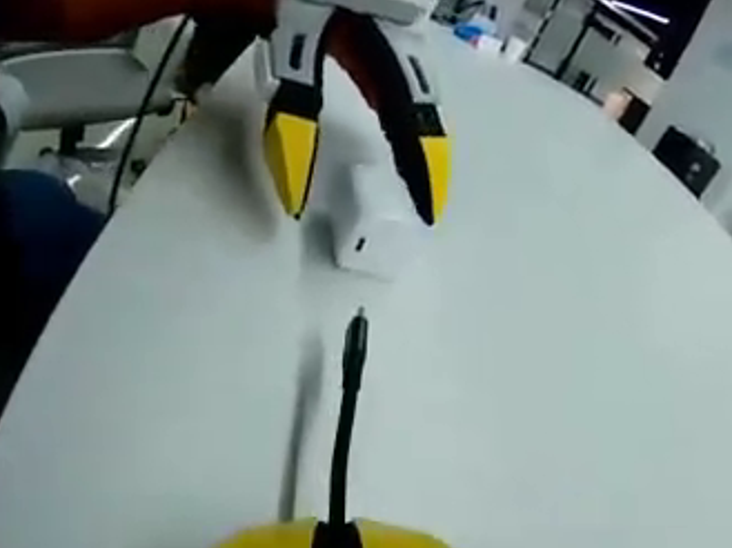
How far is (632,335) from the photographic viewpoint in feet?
0.99

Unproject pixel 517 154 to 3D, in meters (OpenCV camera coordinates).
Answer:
(0.178, -0.142, 0.519)

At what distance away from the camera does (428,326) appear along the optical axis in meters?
0.22

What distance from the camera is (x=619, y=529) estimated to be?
6.56 inches

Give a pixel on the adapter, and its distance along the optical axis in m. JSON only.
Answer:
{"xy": [368, 237], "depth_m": 0.217}

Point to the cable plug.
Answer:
(357, 326)

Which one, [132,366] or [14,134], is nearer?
[132,366]

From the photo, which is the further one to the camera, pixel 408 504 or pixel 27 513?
pixel 408 504

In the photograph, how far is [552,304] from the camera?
11.24 inches

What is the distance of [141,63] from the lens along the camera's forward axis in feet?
3.96

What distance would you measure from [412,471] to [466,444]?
0.098 ft

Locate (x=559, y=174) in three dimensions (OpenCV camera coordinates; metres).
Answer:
(0.240, -0.125, 0.537)

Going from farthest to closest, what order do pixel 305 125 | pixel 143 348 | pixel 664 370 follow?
pixel 664 370 → pixel 305 125 → pixel 143 348

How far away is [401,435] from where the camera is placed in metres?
0.17

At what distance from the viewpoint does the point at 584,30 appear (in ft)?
18.33

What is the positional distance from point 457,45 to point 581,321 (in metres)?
1.11

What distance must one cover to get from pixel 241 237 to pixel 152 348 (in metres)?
0.08

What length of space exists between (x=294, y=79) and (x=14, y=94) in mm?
426

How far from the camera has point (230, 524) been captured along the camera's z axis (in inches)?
4.68
